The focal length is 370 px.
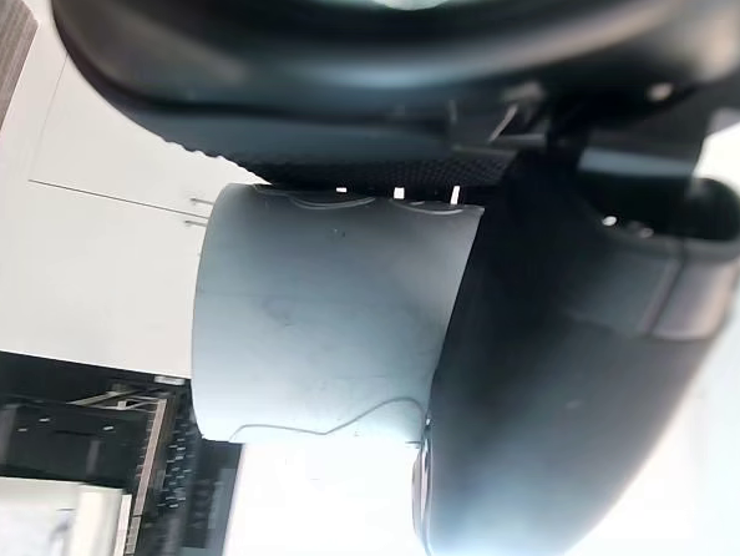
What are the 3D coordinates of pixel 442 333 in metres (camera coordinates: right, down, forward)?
(0.015, 0.011, 0.076)

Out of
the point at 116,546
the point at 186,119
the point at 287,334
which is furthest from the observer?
the point at 116,546

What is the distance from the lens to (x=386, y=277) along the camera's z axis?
0.079m

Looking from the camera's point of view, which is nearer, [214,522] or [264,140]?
[264,140]

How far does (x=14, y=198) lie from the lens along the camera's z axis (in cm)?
96.7

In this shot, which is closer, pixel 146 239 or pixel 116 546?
pixel 116 546

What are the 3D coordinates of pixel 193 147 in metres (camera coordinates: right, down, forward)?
(-0.030, -0.022, 0.067)

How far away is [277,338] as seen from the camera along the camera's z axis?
0.078 m

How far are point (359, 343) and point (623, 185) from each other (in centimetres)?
5.2

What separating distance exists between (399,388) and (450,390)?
0.013 m

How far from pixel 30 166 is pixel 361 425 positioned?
128.6 centimetres

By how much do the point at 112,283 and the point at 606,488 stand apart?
1148 millimetres

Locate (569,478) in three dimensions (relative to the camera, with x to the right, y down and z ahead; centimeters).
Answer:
(3.1, 3.1, 5.6)

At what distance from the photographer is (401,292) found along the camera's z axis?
0.078m

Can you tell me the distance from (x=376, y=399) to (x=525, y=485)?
0.103ft

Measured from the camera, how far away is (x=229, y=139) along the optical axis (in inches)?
2.45

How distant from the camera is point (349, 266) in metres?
0.080

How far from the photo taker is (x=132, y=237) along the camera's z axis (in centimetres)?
99.6

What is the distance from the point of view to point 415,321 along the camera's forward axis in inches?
3.03

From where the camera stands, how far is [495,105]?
0.049 m

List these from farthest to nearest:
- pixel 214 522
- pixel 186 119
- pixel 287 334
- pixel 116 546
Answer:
pixel 214 522 → pixel 116 546 → pixel 287 334 → pixel 186 119

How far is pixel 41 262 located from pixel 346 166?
3.931 feet

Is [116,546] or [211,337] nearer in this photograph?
[211,337]
